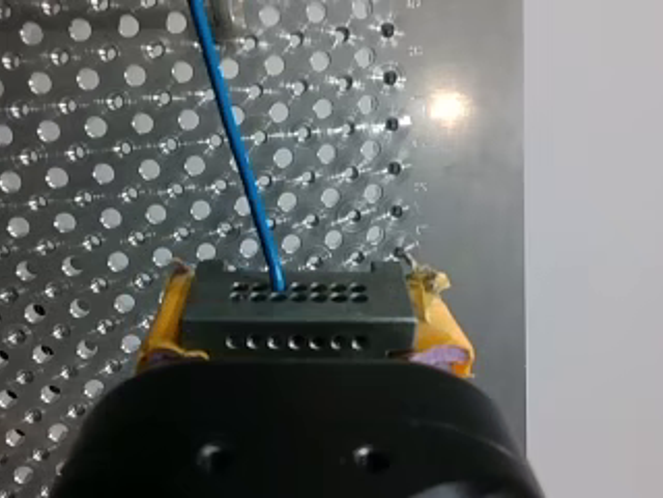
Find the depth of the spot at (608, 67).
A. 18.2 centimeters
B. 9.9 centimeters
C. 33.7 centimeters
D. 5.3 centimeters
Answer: C.
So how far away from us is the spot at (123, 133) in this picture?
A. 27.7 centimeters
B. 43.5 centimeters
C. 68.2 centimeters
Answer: A.
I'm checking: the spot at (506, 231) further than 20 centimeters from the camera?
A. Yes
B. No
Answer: A.
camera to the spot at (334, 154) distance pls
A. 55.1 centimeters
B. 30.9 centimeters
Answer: B.
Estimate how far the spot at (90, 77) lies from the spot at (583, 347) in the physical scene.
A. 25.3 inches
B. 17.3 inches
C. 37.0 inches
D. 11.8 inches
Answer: D.
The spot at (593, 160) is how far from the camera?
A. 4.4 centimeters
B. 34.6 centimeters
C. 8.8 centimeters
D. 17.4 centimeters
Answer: B.
